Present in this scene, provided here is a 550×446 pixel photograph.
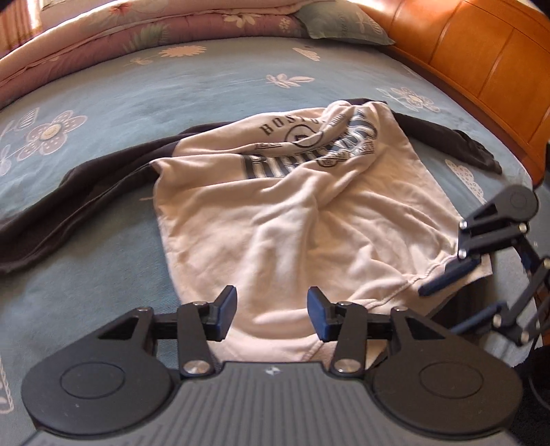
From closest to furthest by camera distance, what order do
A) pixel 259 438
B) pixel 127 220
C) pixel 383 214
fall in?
pixel 259 438, pixel 127 220, pixel 383 214

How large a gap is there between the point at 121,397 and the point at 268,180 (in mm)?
279

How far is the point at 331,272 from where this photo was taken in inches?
10.11

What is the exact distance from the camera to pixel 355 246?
27.3 centimetres

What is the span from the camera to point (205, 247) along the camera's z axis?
0.827 feet

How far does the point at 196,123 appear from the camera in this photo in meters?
0.385

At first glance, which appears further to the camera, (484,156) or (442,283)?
(484,156)

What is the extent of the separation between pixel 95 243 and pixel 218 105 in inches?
12.87

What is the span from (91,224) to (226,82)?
41.6 cm

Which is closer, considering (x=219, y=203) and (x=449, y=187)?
(x=219, y=203)

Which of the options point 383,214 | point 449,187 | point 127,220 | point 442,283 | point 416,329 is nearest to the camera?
point 416,329

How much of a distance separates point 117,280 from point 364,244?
0.871 feet

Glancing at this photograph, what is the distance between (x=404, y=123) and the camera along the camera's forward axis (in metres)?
0.428

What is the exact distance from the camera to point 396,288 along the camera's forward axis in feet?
0.738

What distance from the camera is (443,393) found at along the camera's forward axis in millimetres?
40

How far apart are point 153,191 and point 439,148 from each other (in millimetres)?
542

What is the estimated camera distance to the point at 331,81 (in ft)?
1.823

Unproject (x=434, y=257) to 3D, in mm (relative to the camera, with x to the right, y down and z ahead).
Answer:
(207, 33, 280)

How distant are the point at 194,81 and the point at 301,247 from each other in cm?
46.3

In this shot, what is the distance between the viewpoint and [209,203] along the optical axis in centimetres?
28.1

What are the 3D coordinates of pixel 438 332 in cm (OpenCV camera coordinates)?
(5.8, 3.6, 7.1)

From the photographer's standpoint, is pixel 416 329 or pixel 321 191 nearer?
pixel 416 329

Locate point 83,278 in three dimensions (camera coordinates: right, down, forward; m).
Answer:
(-0.201, 0.050, 0.215)
